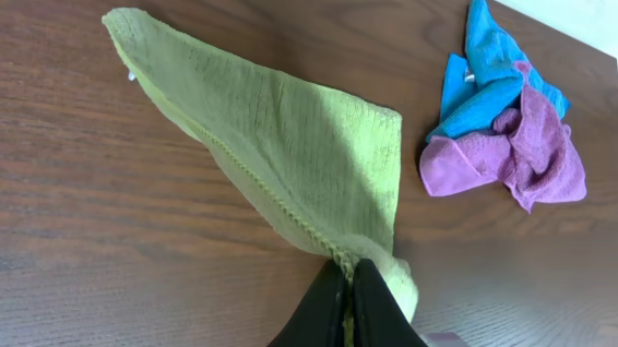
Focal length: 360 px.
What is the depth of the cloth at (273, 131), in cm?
31.4
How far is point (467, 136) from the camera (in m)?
0.405
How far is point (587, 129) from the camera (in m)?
0.633
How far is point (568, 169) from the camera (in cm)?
52.1
